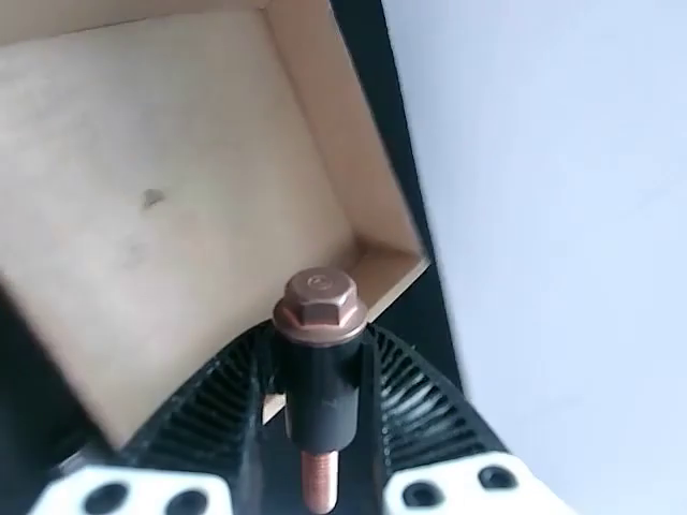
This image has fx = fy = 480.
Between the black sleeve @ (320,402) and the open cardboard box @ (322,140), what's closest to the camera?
Pretty sure it's the black sleeve.
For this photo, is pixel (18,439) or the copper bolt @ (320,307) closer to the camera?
Pretty sure it's the copper bolt @ (320,307).
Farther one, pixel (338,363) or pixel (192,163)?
Pixel (192,163) is farther.
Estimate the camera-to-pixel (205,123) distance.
Roughly 0.210 m from the viewpoint.
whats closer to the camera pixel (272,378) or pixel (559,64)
I'd say pixel (272,378).
